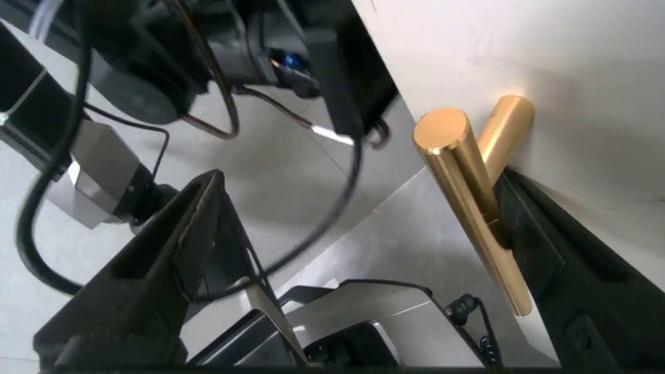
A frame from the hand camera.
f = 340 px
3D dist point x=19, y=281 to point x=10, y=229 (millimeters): 132
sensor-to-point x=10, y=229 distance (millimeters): 545
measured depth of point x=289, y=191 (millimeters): 755
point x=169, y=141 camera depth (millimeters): 594
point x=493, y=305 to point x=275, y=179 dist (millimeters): 503
